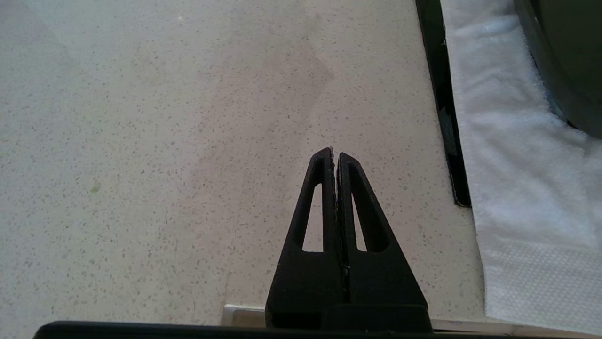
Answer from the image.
(1) nearer the camera? the spot at (219, 313) or the spot at (47, 217)
(a) the spot at (219, 313)
(b) the spot at (47, 217)
Solution: a
(2) Depth estimate for the spot at (501, 144), please.
(a) 0.178 meters
(b) 0.306 meters
Solution: b
(3) How far away does the spot at (167, 286) sit from the point where this was shot?
(a) 0.722 meters
(b) 0.428 meters
(c) 0.254 meters
(d) 0.151 meters
Solution: c
(4) Guess how far the spot at (511, 230) is from the lens.
(a) 0.518 meters
(b) 0.270 meters
(c) 0.991 meters
Solution: b
(5) distance from the spot at (511, 230) to the spot at (219, 313)?
(a) 0.262 meters
(b) 1.473 meters
(c) 0.829 meters
(d) 0.466 meters
Solution: a
(6) Quick check: how far is the spot at (138, 139) from the spot at (47, 217)?
(a) 0.109 meters
(b) 0.177 meters
Solution: a
(7) How far does the camera sit from the spot at (321, 120)?
(a) 0.765 meters
(b) 0.328 meters
(c) 0.501 meters
Solution: b
